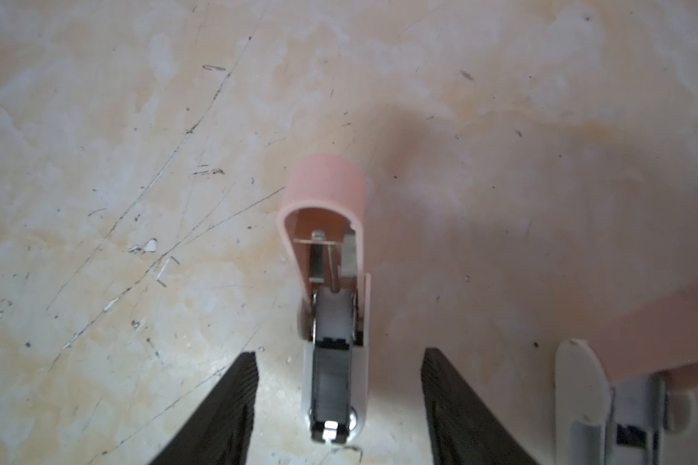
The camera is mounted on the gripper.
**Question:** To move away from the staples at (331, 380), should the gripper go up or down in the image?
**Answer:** up

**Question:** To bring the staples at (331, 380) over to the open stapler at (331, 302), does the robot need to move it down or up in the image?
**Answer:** up

